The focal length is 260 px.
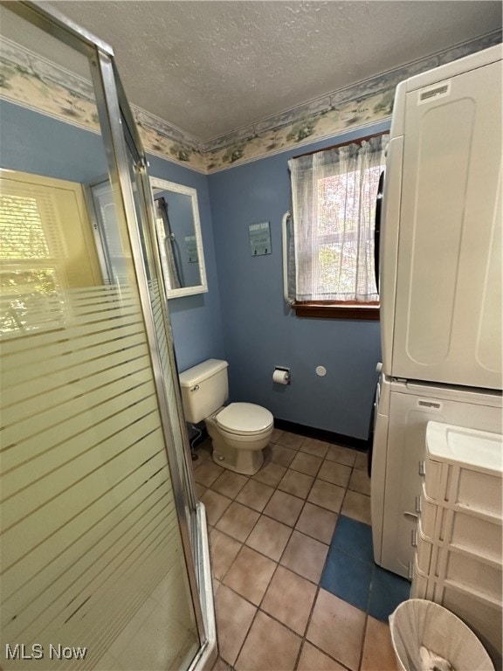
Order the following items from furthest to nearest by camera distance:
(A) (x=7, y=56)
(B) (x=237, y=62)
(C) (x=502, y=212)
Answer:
(B) (x=237, y=62)
(A) (x=7, y=56)
(C) (x=502, y=212)

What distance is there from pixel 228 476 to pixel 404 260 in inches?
68.3

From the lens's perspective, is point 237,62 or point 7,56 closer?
point 7,56

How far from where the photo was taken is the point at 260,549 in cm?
134

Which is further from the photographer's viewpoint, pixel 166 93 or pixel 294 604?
pixel 166 93

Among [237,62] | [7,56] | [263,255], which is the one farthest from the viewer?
[263,255]

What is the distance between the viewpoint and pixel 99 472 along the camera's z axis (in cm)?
68

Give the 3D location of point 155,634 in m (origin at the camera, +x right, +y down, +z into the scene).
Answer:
(-0.33, 1.01, 0.86)

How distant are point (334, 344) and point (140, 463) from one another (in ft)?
4.83

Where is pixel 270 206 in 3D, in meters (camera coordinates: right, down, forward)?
(0.13, -0.92, 1.84)

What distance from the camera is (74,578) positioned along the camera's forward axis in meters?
0.62

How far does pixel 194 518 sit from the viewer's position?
1.44 meters

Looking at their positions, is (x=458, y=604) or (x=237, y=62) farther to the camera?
(x=237, y=62)

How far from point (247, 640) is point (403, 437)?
1020 mm

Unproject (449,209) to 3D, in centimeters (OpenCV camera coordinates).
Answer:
(61, -39, 79)

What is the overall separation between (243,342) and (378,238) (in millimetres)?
1377

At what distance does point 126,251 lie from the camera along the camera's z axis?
0.73 metres

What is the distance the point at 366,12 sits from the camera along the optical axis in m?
1.03

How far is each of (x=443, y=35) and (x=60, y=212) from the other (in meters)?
1.79

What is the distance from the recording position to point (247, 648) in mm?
998

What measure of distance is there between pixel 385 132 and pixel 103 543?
7.12ft

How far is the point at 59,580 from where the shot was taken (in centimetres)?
60

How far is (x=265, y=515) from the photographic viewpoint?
4.98ft
